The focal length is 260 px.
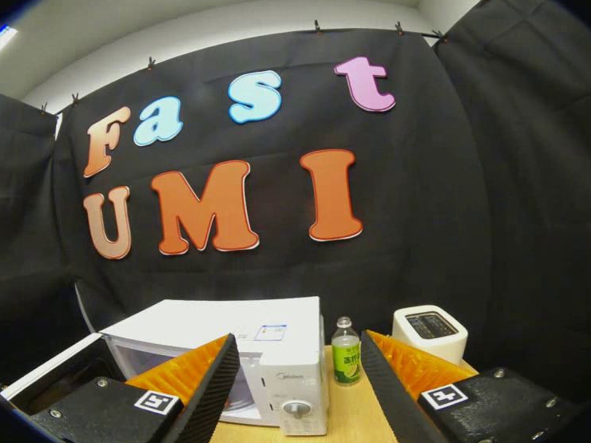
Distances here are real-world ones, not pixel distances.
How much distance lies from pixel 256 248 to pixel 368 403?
596 millimetres

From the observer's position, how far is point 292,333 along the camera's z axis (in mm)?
382

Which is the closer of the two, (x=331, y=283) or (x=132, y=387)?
(x=132, y=387)

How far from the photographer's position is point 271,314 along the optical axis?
0.477 meters

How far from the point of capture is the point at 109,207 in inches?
31.73

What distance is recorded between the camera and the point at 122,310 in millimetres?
796

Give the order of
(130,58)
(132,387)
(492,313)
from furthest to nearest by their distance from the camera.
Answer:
(130,58)
(492,313)
(132,387)

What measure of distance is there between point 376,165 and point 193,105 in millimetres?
707

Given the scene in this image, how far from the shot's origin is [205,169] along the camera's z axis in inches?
31.77

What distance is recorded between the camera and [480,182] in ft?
2.384

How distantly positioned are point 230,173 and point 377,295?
2.160 feet

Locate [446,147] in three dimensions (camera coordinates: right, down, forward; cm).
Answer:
(52.9, -29.6, 74.6)

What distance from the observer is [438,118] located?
754mm

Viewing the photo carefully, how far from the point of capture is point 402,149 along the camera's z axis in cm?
76.6

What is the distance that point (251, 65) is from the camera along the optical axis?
807 mm

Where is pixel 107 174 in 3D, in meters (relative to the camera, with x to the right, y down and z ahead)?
(-0.768, -0.220, 0.821)

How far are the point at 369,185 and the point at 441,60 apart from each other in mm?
783

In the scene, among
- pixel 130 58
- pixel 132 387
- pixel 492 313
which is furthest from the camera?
pixel 130 58

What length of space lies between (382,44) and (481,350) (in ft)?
4.837

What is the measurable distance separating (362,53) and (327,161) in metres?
0.563

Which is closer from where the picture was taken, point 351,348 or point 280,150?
point 351,348

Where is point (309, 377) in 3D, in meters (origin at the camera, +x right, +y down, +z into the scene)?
(0.019, 0.241, 0.286)

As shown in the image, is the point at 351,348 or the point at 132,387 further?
the point at 351,348
